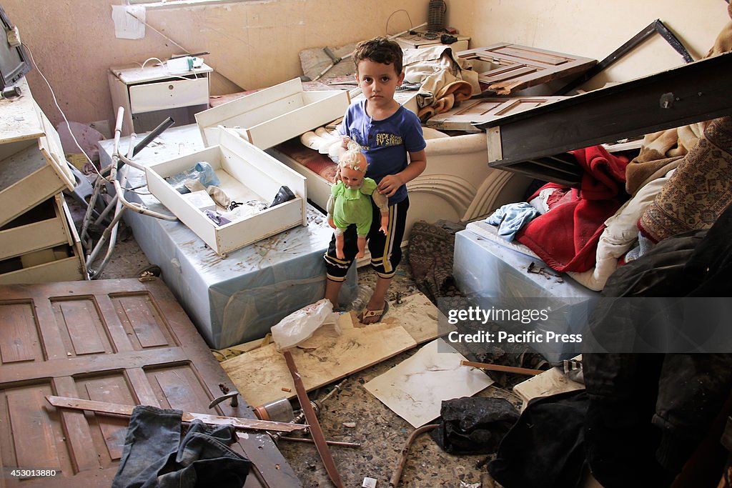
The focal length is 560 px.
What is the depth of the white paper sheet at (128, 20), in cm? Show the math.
Endpoints: (128, 5), (128, 39)
Physical size ≈ 24.0 cm
Apparent size = 39 - 5 = 34 px
Depth = focal length * physical size / apparent size = 560 * 24.0 / 34 = 395.3 cm
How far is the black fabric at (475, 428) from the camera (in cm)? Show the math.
Endpoints: (437, 422), (516, 422)
Physical size ≈ 30.7 cm
Apparent size = 516 - 437 = 79 px
Depth = focal length * physical size / apparent size = 560 * 30.7 / 79 = 217.6 cm
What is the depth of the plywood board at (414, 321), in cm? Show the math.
Endpoints: (390, 304), (439, 332)
Physical size ≈ 29.0 cm
Apparent size = sqrt((439 - 390)^2 + (332 - 304)^2) = 56 px
Depth = focal length * physical size / apparent size = 560 * 29.0 / 56 = 290.0 cm
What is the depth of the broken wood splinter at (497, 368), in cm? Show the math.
Endpoints: (460, 363), (540, 373)
Physical size ≈ 35.5 cm
Apparent size = sqrt((540 - 460)^2 + (373 - 363)^2) = 81 px
Depth = focal length * physical size / apparent size = 560 * 35.5 / 81 = 245.4 cm
